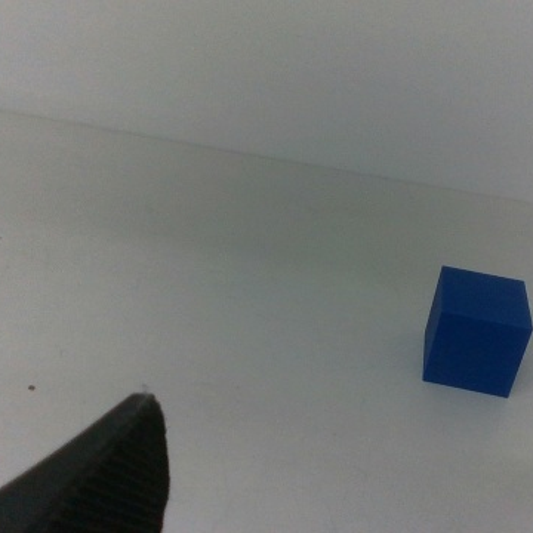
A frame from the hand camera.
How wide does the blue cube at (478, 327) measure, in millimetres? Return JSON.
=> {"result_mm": 53}
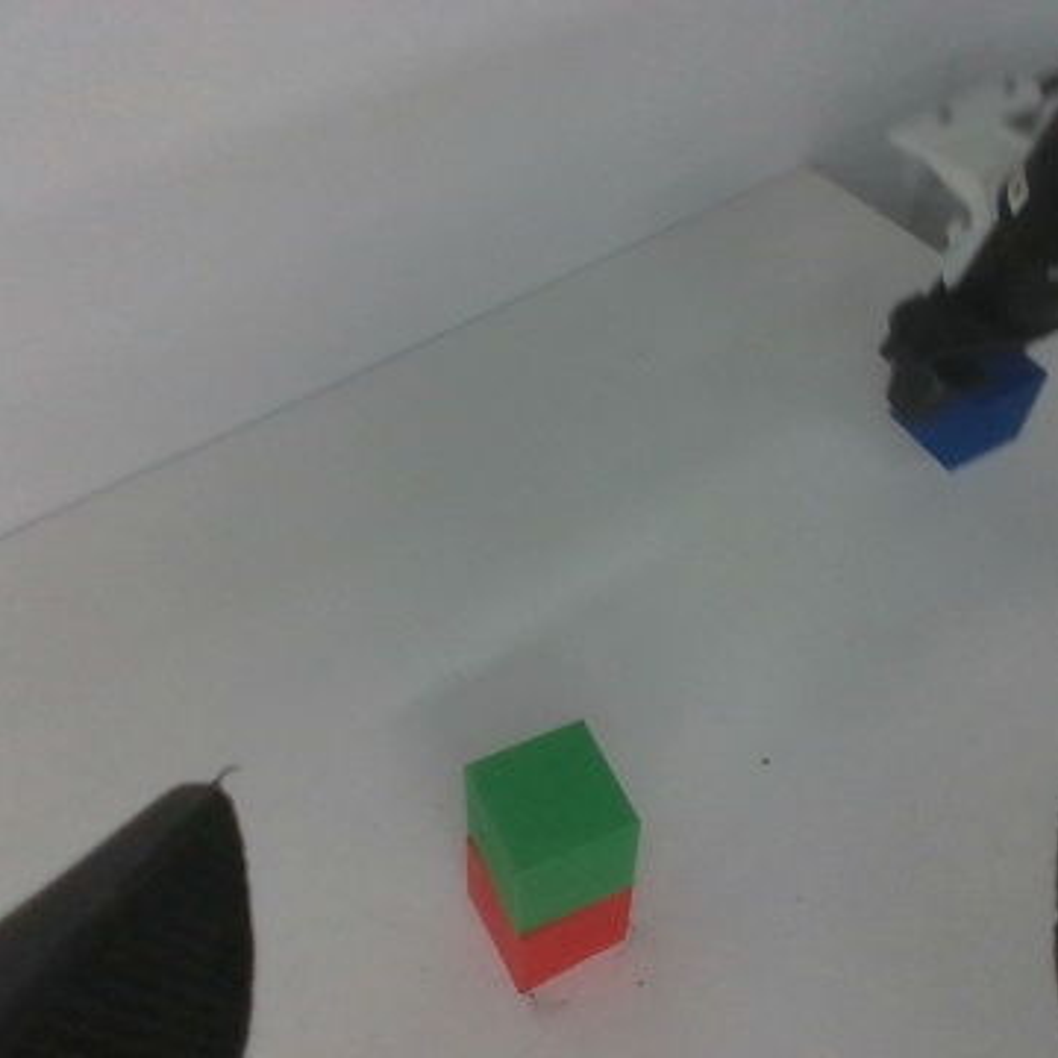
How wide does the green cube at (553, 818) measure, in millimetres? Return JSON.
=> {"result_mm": 57}
